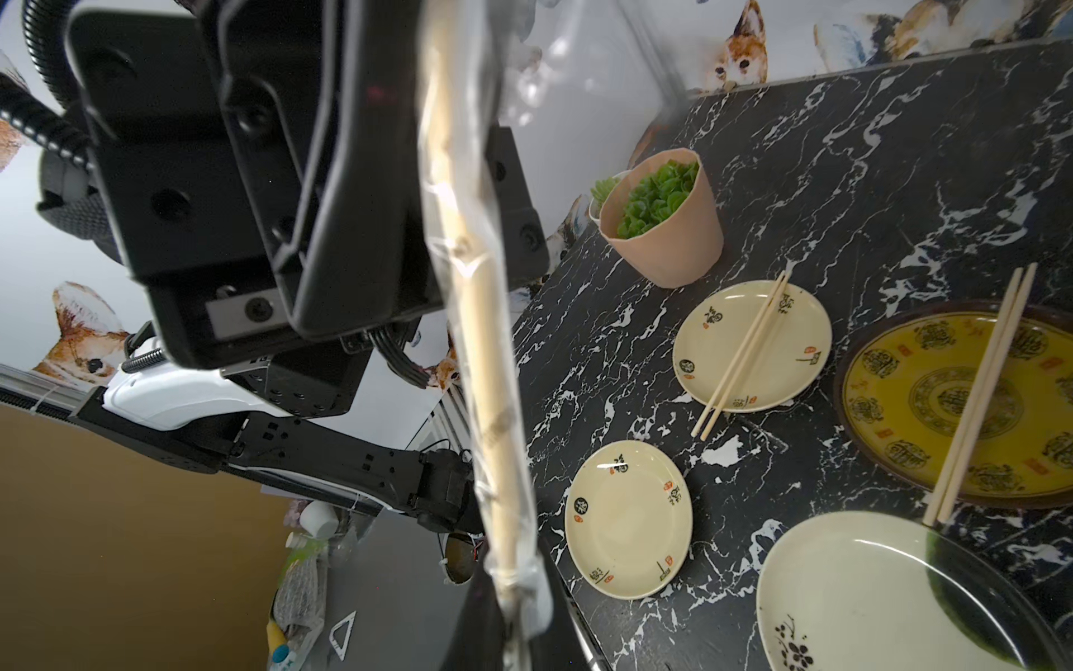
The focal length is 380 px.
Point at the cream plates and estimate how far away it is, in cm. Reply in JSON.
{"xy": [630, 518], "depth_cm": 41.3}
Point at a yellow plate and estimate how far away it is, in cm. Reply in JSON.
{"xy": [888, 442], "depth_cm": 29.3}
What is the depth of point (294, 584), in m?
0.734
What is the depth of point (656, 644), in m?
0.343
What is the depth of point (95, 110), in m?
0.071
